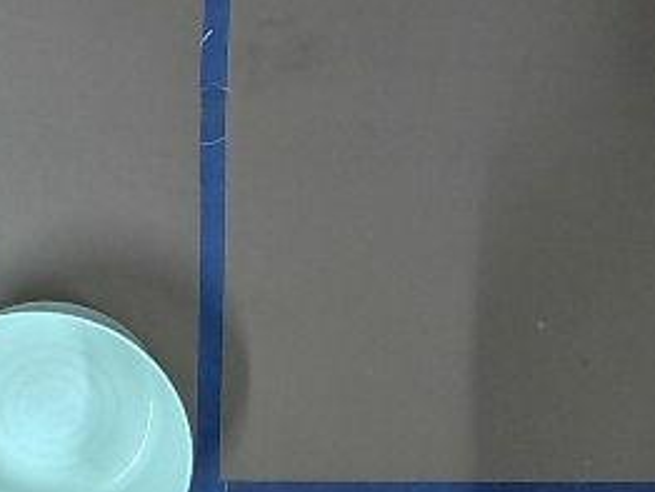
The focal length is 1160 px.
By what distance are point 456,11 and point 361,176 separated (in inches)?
2.94

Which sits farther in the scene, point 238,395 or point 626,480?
point 626,480

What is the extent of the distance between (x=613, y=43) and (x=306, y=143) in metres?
0.126

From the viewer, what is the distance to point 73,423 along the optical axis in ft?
1.592

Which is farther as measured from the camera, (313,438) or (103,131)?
(313,438)

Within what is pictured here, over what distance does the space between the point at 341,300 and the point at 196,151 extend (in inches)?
3.45

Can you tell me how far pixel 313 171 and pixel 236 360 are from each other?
8.8 cm

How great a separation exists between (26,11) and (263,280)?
0.145 meters

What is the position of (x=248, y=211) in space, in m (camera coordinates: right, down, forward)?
(-0.032, -0.014, 0.469)

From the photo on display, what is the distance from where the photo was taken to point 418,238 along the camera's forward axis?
481 millimetres

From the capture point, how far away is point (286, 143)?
1.519 ft

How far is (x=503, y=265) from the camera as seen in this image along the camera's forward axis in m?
0.489

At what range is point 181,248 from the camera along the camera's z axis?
1.544 ft

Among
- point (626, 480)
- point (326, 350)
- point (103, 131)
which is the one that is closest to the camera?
point (103, 131)

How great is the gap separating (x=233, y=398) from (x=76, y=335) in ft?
0.237

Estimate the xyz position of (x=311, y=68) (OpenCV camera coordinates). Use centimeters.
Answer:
(-0.6, -7.0, 45.5)

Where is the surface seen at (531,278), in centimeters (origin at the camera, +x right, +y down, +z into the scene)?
(8.3, 1.3, 49.2)

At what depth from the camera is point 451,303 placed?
49.1cm

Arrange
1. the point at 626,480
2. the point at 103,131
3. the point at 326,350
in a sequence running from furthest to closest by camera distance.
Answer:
the point at 626,480
the point at 326,350
the point at 103,131

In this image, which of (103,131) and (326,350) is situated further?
(326,350)

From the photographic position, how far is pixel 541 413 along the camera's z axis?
20.11 inches

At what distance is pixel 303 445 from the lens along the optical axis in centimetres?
50.3

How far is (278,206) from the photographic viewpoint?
470 millimetres
